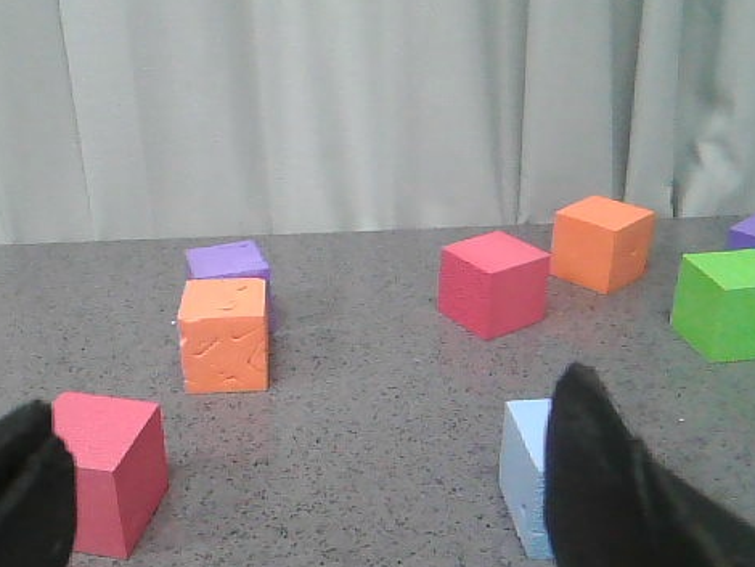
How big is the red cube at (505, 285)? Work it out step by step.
Physical size ≈ 8.5 cm
Opposite edges: (439, 285), (546, 285)
Size in pixels = 546 − 439 = 107 px
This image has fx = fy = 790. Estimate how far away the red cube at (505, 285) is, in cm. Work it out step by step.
Distance = focal length × physical size ÷ size in pixels = 790 × 8.5 ÷ 107 = 62.8 cm
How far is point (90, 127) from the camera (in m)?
0.780
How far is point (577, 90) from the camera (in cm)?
75.9
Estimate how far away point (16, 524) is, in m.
0.087
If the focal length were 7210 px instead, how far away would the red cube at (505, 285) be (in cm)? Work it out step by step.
Distance = focal length × physical size ÷ size in pixels = 7210 × 8.5 ÷ 107 = 572.8 cm
